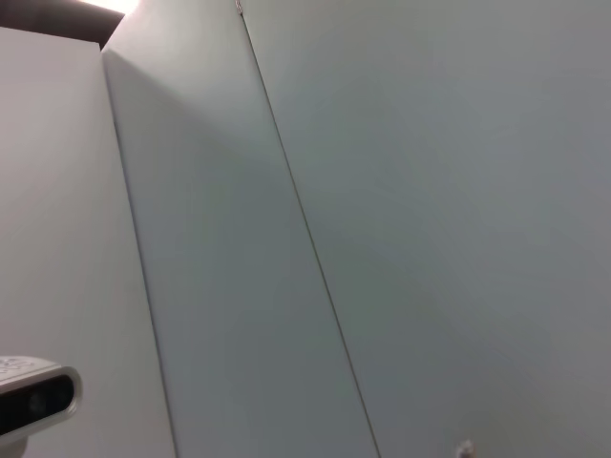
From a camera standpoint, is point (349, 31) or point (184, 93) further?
point (184, 93)

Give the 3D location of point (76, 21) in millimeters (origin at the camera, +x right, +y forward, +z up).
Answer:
(-831, 2066, 739)

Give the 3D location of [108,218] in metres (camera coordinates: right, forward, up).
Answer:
(-0.333, 0.951, 0.020)

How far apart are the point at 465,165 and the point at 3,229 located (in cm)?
66.2

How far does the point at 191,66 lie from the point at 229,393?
485 mm

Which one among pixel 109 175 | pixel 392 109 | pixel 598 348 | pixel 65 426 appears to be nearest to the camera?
pixel 598 348

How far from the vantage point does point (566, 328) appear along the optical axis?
0.468 metres

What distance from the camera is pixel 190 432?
85.2 cm

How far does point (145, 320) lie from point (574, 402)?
2.157 ft

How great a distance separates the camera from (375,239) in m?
0.614

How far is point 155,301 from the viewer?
0.931 metres

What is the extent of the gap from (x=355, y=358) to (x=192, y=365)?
324mm

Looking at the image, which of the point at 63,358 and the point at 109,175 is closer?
the point at 63,358

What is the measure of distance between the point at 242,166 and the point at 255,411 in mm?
324

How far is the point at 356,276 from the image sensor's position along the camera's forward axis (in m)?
0.631

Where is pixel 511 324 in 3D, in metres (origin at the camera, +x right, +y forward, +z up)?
(0.171, 0.501, -0.081)

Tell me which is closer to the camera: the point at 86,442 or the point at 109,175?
the point at 86,442

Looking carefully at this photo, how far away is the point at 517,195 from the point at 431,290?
0.405ft

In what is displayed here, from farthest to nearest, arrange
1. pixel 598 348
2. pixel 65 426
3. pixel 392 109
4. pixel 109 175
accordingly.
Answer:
pixel 109 175 → pixel 65 426 → pixel 392 109 → pixel 598 348

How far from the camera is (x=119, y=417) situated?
33.09 inches

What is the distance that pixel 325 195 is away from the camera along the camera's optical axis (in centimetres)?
67.1

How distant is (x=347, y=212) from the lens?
2.117ft

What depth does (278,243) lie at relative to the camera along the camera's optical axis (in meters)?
0.726
